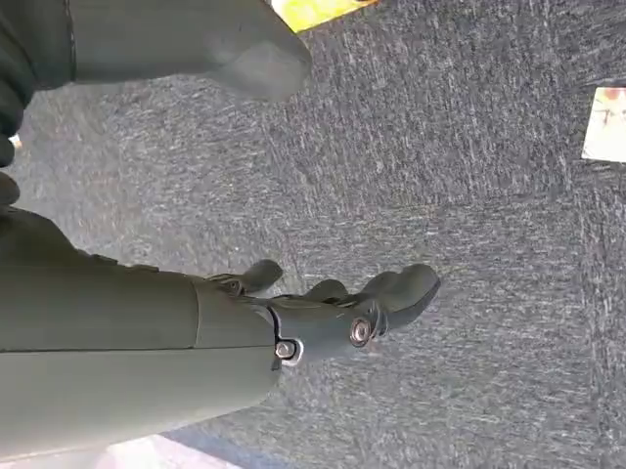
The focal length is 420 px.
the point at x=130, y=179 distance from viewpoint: 114 cm
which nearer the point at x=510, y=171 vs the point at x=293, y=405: the point at x=510, y=171
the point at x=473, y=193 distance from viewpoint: 63 cm
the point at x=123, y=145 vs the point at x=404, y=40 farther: the point at x=123, y=145
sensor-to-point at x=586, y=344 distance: 62 cm
